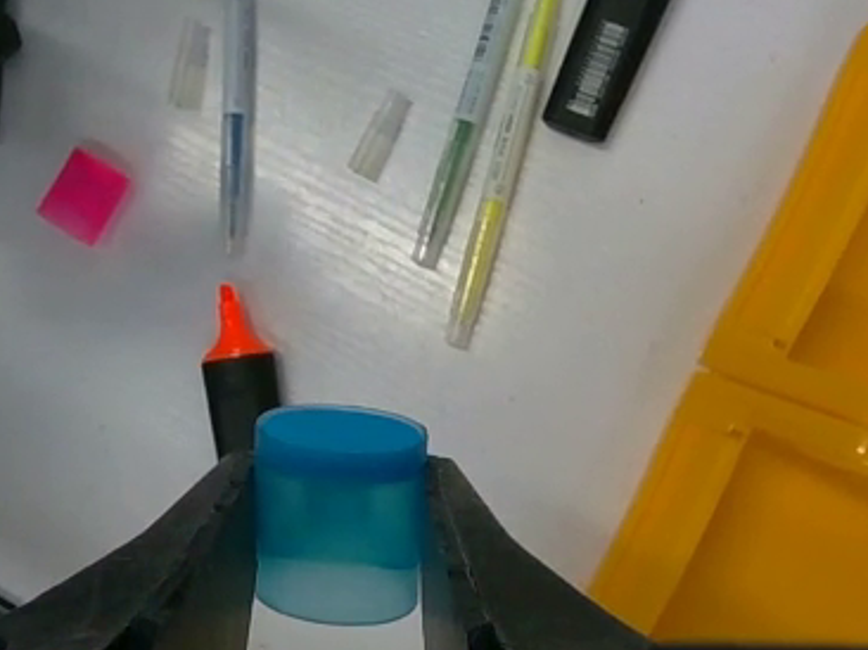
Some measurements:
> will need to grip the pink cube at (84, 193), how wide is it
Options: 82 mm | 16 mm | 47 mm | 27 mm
27 mm
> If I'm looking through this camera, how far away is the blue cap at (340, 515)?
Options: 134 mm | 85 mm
134 mm
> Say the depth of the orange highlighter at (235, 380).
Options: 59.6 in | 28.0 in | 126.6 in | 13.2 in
13.2 in
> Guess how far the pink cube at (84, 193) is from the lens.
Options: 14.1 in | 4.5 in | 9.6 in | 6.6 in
14.1 in
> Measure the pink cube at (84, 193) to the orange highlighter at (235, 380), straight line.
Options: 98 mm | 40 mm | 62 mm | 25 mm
98 mm
